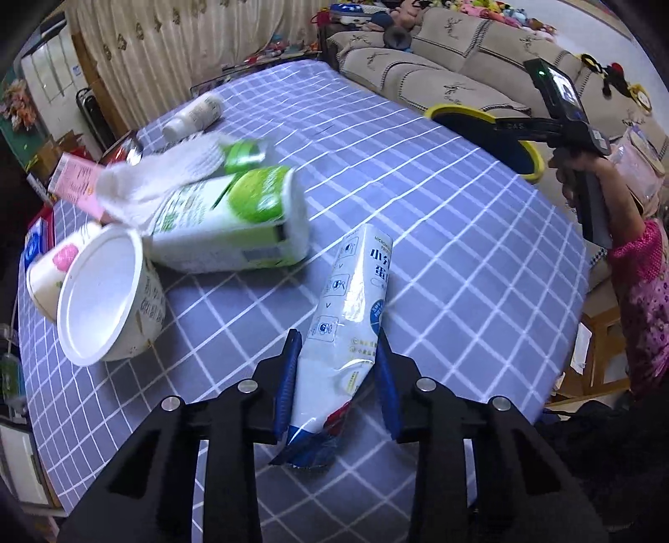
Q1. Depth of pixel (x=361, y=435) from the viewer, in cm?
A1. ~11.6 cm.

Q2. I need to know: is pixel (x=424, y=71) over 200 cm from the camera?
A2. Nope.

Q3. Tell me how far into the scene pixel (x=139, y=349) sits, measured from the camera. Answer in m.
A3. ~0.120 m.

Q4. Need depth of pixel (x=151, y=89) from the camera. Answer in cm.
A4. ~151.9 cm.

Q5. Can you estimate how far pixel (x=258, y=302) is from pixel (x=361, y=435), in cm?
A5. ~9.9 cm.

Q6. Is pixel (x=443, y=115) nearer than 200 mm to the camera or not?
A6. Nope.

